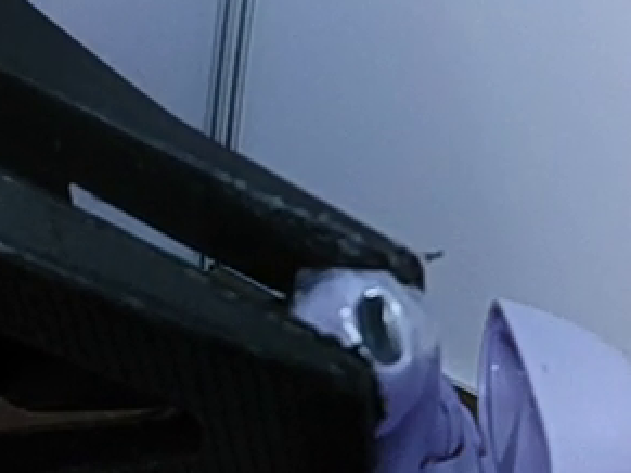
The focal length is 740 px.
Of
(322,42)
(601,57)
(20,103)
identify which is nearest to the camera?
(20,103)

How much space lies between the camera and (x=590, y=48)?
0.591 meters

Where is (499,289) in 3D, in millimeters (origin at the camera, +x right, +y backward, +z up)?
(177, -695, -52)

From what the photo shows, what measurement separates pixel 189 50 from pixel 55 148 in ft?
2.614

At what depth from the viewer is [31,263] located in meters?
0.059

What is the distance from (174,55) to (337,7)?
0.658ft

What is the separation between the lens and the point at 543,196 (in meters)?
0.648

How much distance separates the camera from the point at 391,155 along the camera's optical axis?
0.755 meters

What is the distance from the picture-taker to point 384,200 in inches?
30.33

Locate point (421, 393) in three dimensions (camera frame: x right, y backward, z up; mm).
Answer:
(11, -73, -16)

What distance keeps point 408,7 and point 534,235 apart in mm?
258

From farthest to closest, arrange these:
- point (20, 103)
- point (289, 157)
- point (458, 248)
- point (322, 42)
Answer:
point (289, 157) → point (322, 42) → point (458, 248) → point (20, 103)

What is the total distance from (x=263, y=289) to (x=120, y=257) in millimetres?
22

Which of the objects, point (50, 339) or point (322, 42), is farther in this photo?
point (322, 42)

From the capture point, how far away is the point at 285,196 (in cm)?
7.8

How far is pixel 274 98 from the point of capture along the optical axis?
2.810 feet

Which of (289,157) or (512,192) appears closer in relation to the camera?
(512,192)

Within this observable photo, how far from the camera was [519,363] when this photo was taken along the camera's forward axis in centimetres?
8.0

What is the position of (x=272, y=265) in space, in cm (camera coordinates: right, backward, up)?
(-0.5, -7.9, -0.3)

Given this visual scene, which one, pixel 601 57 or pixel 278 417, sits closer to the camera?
pixel 278 417

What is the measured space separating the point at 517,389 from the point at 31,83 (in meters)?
0.066

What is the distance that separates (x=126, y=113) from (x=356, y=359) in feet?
0.128

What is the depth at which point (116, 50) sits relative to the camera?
76.9 cm
